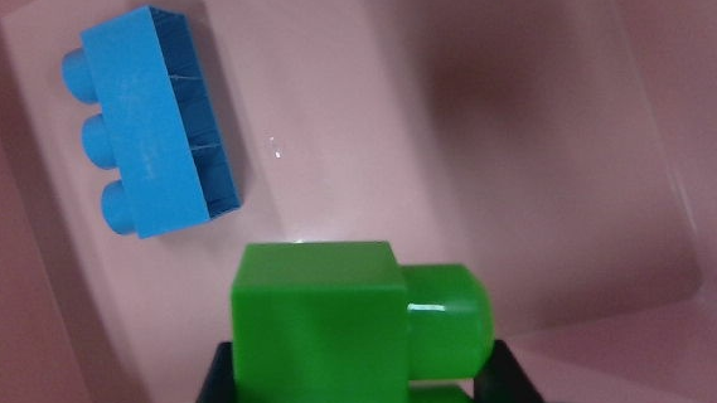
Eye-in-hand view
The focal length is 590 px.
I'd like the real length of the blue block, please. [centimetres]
9.3
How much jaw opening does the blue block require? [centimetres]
5.9
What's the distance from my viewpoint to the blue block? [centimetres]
25.0
